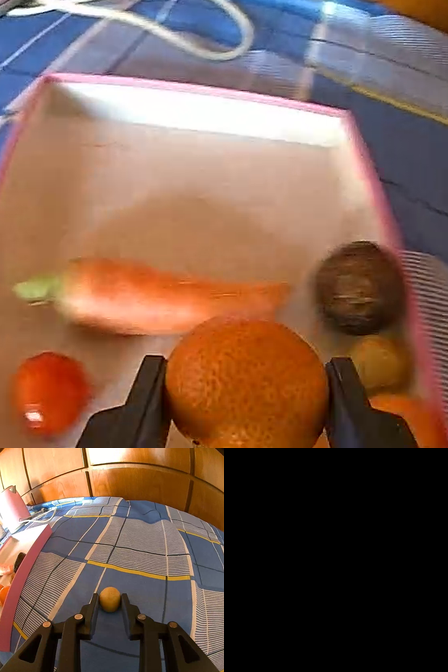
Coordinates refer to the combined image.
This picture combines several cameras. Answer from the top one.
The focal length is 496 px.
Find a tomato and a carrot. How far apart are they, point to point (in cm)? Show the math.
Tomato: pixel (50, 391), depth ≈ 15.8 cm
Carrot: pixel (152, 303), depth ≈ 18.9 cm
Gap in the image plane ≈ 4.3 cm
Depth gap = 18.9 - 15.8 = 3.1 cm
Distance = √(gap in the image plane² + depth gap²) = √(4.3² + 3.1²) = 5.3 cm
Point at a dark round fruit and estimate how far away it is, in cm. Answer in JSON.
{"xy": [361, 286], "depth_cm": 21.2}
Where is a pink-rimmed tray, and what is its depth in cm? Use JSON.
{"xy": [185, 97], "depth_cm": 28.2}
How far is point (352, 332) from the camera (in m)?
0.214
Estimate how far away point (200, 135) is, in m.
0.296
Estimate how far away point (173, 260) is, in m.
0.235
